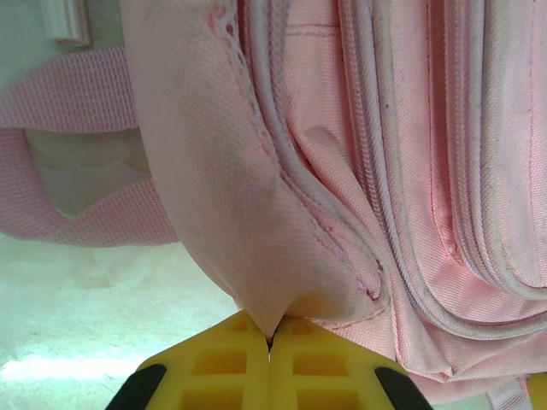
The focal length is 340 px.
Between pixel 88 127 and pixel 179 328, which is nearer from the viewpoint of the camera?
pixel 88 127

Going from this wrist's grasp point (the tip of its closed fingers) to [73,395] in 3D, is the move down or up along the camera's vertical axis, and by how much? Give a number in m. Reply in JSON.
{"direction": "down", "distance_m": 0.036}

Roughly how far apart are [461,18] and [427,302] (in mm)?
99

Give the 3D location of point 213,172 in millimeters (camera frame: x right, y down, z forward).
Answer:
(-12, -7, 71)

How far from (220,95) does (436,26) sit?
8.1cm

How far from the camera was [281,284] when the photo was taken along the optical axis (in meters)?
0.078

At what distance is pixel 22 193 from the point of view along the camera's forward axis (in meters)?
0.102

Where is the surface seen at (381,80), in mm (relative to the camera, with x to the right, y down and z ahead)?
(35, -40, 104)

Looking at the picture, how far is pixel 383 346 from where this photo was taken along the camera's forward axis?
113mm

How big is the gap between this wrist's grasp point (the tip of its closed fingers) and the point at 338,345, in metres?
0.027

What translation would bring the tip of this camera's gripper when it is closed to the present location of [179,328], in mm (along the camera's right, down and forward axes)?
(-36, 14, 41)

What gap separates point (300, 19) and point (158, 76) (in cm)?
4.9

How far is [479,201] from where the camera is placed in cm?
11.8

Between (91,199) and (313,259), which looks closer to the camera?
(313,259)

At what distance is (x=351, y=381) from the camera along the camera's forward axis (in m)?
0.059

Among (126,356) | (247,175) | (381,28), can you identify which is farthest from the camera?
(126,356)

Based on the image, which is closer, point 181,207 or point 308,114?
point 181,207

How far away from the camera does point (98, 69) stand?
103 millimetres

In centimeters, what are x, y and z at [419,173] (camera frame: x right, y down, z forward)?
(5.4, -1.2, 11.9)

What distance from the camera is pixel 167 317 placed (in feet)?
0.432

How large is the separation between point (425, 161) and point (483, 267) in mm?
48

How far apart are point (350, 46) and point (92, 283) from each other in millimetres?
116

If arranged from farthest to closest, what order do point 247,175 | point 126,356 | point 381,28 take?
1. point 126,356
2. point 381,28
3. point 247,175

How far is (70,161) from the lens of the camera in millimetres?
109

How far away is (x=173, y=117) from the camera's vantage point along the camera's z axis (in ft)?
0.235

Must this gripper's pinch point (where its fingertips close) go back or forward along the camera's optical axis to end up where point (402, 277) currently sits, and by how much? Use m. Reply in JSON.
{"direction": "forward", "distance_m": 0.030}

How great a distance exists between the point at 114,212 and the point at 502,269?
141mm
